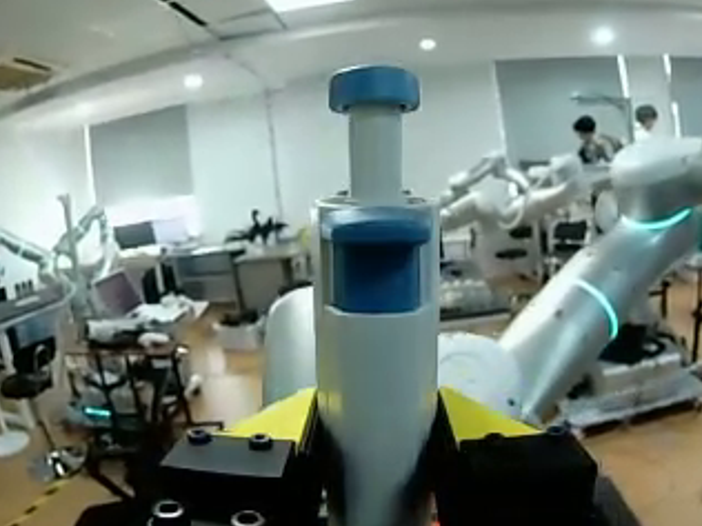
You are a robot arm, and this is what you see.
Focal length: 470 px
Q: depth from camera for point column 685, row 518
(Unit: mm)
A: 1198
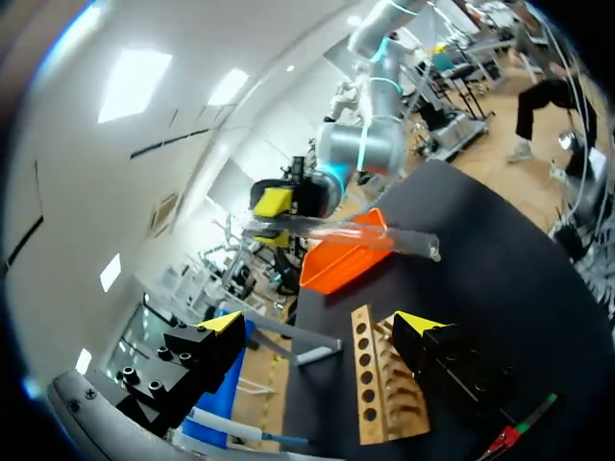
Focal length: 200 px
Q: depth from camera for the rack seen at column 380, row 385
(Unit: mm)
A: 221
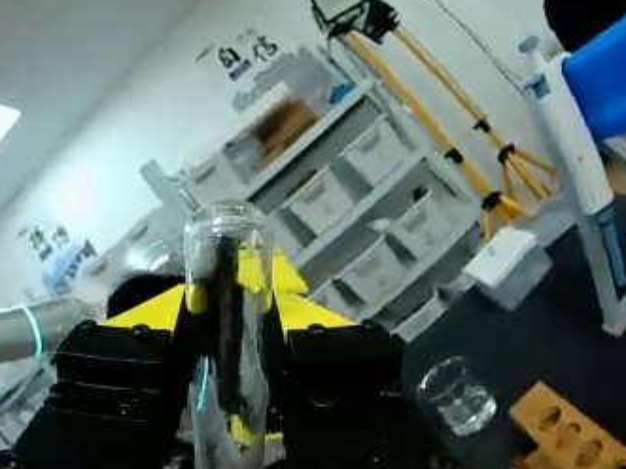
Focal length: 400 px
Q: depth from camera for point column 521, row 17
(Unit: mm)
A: 2223
